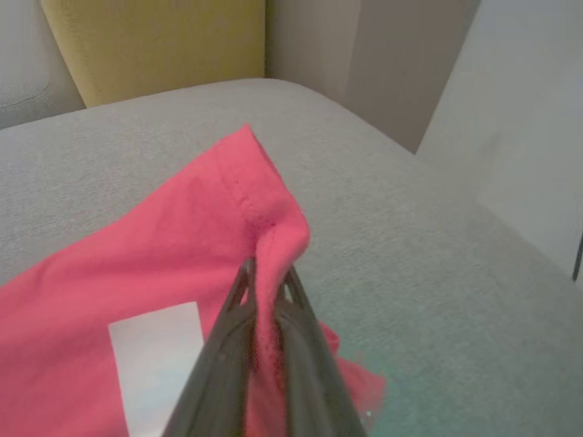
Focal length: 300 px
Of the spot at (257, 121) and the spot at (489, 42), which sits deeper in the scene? the spot at (489, 42)
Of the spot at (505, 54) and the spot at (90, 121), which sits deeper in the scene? the spot at (505, 54)
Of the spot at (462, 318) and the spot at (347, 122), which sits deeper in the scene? the spot at (347, 122)
